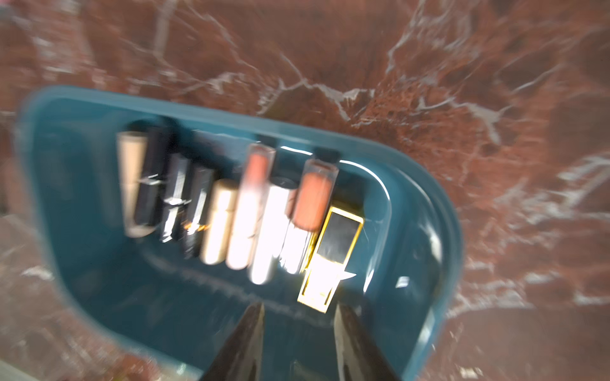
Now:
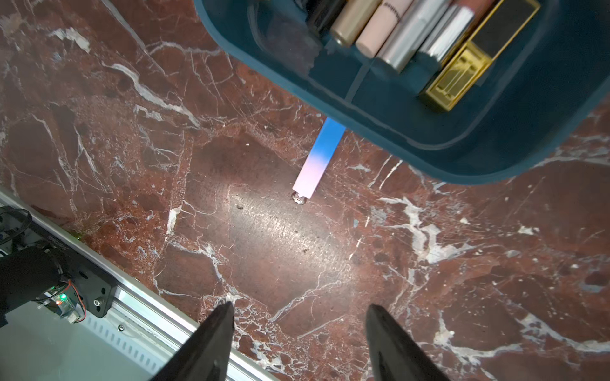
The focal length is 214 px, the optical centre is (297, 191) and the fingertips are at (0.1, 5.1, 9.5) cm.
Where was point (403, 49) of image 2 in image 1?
[265, 262]
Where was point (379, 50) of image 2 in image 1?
[247, 263]
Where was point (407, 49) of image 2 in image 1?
[270, 259]
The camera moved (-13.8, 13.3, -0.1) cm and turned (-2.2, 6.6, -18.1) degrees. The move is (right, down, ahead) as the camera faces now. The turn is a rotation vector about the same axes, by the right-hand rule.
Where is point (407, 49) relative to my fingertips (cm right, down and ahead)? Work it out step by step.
Match in image 1: (270, 259)
Lens distortion: small
Without the rotation = (270, 259) rotated by (2.2, -6.6, 18.1) degrees = (226, 236)
Parallax in y = 236 − 49 = 187 px
Pixels from centre = 236 − 191 = 45 px
Depth = (focal length × move down − pixels from centre × move ahead) ÷ parallax = (214 × 13.3 − 45 × (-0.1)) ÷ 187 = (2846.2 − (-4.5)) ÷ 187 = 2850.7 ÷ 187 = 15.2 cm
Right of the camera ≈ 7.8 cm
Down from the camera ≈ -9.4 cm
From the fingertips = (right, down, depth) − fingertips = (7.8, -9.4, 15.2) − (0.1, 5.1, 9.5) = (7.7, -14.5, 5.7) cm
Between the fingers? no
